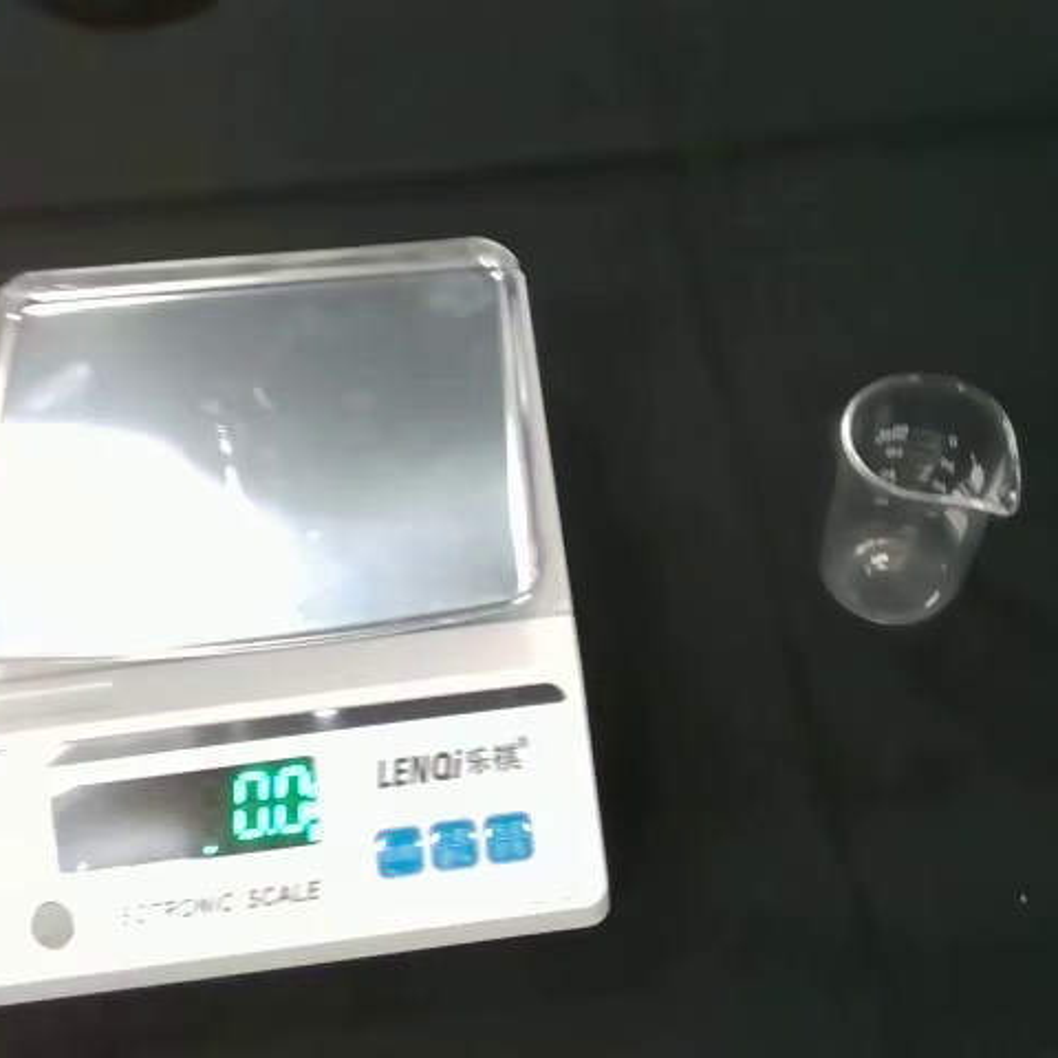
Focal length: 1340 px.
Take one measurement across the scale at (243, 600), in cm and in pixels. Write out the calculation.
Actual size: about 24.3 cm
Opposite edges: (198, 264), (286, 966)
Apparent size = sqrt((286 - 198)^2 + (966 - 264)^2) = 707 px
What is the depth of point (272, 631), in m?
0.403
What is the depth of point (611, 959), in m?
0.407
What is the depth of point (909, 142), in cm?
62.4
